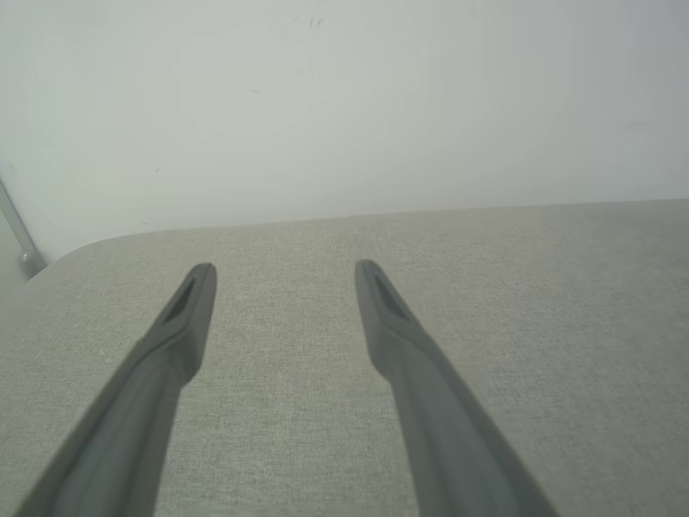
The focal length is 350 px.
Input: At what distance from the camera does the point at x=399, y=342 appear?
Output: Looks like 7.8 centimeters.
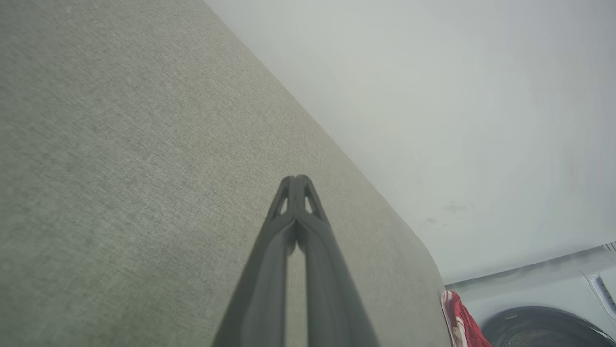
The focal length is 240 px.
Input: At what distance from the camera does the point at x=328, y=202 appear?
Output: Looks like 32.3 centimeters.
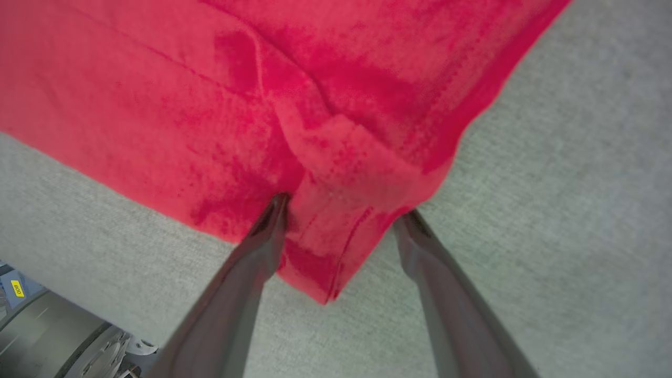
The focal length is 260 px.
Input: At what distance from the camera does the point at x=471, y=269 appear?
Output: Looks like 10.1 centimeters.
